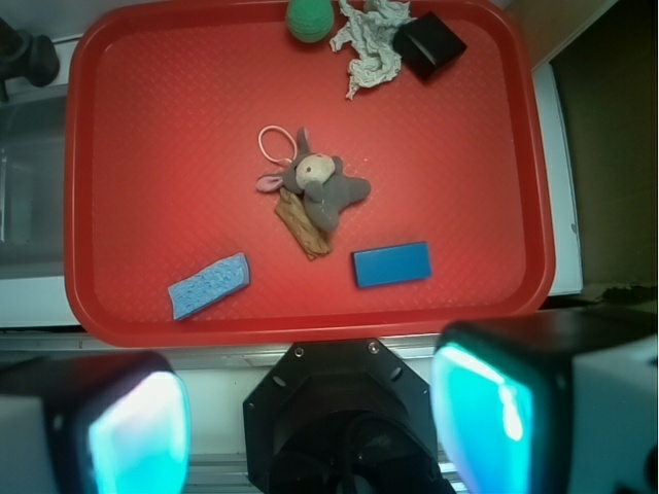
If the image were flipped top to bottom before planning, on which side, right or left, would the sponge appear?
left
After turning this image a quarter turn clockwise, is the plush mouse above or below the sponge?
below
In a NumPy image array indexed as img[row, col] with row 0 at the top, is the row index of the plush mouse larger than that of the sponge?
no
